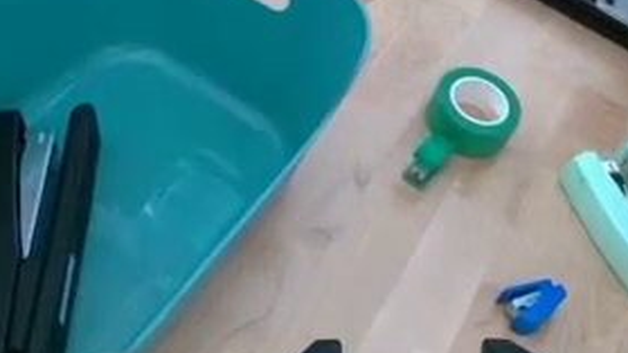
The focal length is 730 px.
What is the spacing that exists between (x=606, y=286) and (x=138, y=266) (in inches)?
11.56

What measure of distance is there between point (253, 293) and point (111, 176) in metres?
0.110

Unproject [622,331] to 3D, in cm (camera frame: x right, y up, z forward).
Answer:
(19.4, -9.8, 44.4)

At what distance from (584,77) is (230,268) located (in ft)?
1.105

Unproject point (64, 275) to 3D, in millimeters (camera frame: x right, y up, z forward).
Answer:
(-123, -49, 360)

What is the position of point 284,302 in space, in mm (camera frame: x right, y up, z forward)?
(-16, -72, 409)

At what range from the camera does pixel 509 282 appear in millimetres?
449

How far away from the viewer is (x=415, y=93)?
528 millimetres

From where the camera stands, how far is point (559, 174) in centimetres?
50.8

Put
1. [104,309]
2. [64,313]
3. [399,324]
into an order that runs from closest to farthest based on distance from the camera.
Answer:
1. [64,313]
2. [104,309]
3. [399,324]

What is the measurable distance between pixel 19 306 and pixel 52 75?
0.556 feet

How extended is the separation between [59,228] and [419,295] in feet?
0.673

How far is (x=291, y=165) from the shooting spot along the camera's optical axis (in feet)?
1.226

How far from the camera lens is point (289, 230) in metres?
0.439

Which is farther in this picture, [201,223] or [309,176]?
[309,176]

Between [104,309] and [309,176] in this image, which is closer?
[104,309]

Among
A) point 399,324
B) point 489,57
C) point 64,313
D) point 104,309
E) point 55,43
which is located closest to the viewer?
point 64,313

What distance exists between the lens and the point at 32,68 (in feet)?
1.449

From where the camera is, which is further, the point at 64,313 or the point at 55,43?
the point at 55,43

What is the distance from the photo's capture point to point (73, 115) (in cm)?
41.3

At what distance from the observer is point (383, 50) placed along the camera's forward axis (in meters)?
0.548

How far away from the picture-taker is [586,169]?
19.06 inches

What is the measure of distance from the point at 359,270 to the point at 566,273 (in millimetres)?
140
